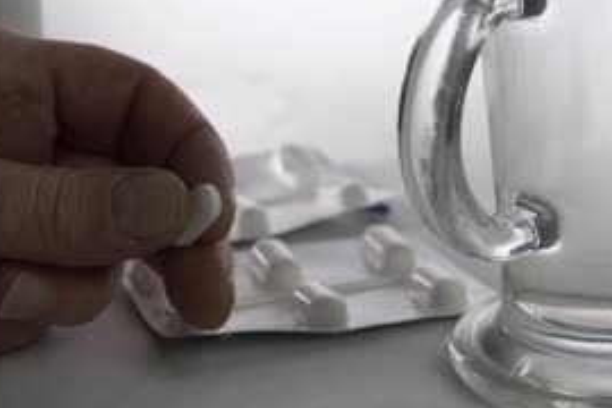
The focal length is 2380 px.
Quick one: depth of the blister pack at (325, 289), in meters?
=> Its depth is about 0.583 meters.
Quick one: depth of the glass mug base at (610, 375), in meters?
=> Its depth is about 0.533 meters.
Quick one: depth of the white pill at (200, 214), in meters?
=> Its depth is about 0.558 meters.
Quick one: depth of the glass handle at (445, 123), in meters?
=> Its depth is about 0.504 meters.
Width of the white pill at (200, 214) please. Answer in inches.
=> About 0.3 inches.
